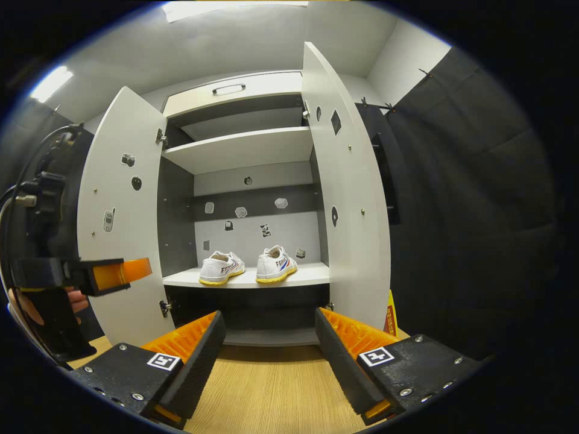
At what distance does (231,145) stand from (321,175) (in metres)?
0.295

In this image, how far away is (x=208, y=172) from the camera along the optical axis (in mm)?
732

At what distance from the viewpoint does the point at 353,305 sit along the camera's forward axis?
0.276 m

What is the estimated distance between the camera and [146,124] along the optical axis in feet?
1.248

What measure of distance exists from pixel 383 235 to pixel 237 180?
663mm

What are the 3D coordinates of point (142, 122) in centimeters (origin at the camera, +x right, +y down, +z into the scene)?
(-40.1, -31.5, 36.0)

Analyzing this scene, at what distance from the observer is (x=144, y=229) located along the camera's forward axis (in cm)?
40.1

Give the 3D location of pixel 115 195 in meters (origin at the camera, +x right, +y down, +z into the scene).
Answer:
(-0.382, -0.059, 0.295)

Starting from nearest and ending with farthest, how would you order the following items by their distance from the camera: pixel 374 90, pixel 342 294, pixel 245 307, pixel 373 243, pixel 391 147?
pixel 373 243 → pixel 342 294 → pixel 245 307 → pixel 391 147 → pixel 374 90

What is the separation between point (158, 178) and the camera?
48.4 cm

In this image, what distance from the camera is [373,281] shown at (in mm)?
211

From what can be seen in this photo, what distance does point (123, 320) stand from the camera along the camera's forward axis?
10.02 inches

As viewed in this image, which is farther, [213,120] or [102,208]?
[213,120]

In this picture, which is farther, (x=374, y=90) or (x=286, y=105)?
(x=374, y=90)

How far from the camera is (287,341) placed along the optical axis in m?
0.475

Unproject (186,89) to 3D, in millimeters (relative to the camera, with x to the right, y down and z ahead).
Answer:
(-366, -558, 493)

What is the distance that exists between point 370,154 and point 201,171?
0.692m

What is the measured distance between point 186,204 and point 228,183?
19.6 cm

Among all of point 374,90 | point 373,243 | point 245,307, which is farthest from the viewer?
point 374,90

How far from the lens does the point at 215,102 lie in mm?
483

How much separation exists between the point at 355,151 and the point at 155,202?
52.3 cm

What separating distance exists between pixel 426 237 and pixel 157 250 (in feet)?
3.717

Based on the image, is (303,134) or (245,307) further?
(245,307)
